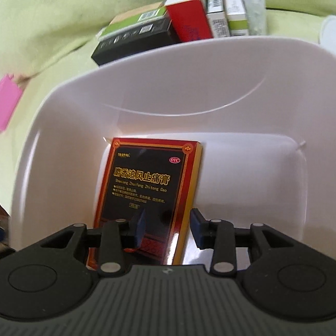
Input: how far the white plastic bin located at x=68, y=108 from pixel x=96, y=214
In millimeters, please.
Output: 126 millimeters
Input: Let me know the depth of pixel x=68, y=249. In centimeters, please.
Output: 6.3 centimeters
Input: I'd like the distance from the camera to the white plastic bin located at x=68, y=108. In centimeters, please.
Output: 17.9 centimeters
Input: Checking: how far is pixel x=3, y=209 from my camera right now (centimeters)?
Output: 42.3 centimeters
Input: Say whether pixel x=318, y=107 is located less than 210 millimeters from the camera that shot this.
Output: Yes
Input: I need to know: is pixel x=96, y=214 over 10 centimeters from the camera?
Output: Yes
